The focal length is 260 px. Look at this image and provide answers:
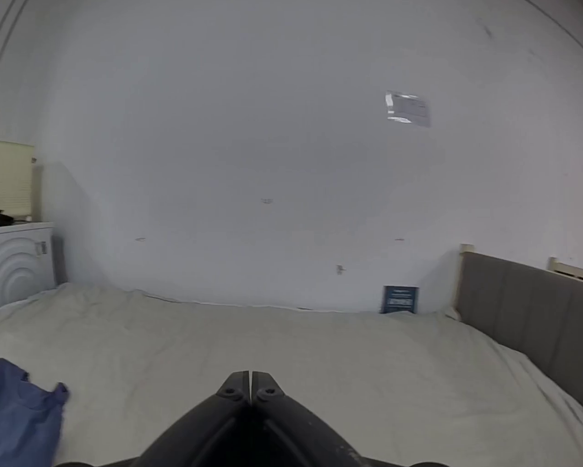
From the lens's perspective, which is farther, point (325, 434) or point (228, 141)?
point (228, 141)

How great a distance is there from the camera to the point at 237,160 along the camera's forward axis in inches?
44.59

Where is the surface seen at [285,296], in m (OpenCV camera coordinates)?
(-0.025, 0.284, 1.152)

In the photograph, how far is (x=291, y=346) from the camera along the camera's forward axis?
729 mm

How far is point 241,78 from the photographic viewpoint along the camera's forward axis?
111.2cm

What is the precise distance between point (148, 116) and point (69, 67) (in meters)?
0.936

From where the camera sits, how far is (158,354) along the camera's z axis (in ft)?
1.886

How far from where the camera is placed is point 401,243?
113.7 centimetres

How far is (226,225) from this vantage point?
114.5 cm

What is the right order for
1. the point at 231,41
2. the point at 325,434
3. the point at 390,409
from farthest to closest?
the point at 231,41 > the point at 390,409 > the point at 325,434

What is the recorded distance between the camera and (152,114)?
44.25 inches

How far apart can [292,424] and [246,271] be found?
1.111 m

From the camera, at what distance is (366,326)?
92.1cm

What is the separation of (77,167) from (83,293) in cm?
77.6

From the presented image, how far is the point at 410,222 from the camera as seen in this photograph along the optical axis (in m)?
1.133

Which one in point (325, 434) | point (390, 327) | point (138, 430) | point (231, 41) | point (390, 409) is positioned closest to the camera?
point (325, 434)

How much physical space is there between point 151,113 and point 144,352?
1.142 meters

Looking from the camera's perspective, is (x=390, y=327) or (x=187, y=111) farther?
(x=187, y=111)

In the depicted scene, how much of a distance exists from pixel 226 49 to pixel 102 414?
4.938 feet

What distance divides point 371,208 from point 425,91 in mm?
688

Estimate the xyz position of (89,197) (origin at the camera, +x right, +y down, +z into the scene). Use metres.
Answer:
(-1.114, -0.237, 1.151)

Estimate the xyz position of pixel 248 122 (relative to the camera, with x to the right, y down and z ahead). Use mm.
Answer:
(-185, -515, 1124)

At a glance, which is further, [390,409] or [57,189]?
[57,189]
